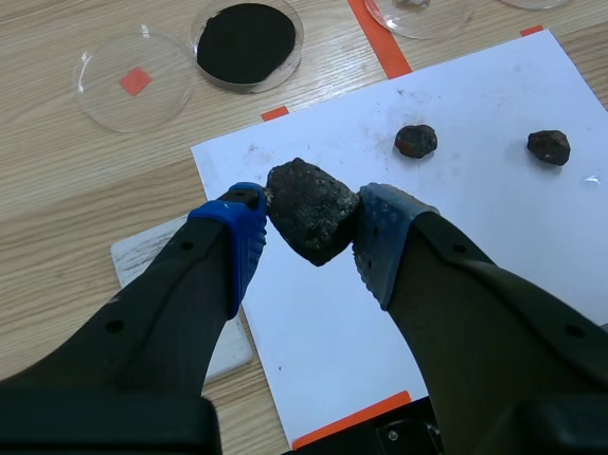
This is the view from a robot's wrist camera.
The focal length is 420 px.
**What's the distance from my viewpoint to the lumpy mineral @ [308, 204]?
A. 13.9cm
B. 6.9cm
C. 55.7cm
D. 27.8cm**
A.

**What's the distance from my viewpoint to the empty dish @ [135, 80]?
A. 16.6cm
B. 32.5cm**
B.

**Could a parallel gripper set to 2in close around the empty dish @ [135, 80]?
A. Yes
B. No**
B.

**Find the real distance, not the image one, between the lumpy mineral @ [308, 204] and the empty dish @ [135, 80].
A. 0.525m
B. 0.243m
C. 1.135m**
B.

